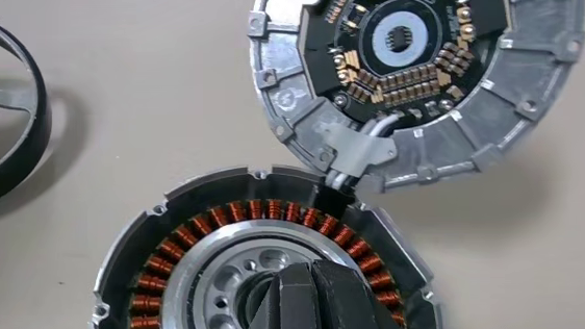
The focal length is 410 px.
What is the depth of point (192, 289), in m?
0.119
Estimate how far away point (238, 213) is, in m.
0.134
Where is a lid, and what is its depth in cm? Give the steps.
Location: (449, 69)
Edge pixels: (256, 86), (561, 86)
Apparent size = 561 - 256 = 305 px
Actual size ≈ 8.8 cm
Distance from the camera = focal length * actual size / apparent size = 410 * 8.8 / 305 = 11.8 cm
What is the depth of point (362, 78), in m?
0.128
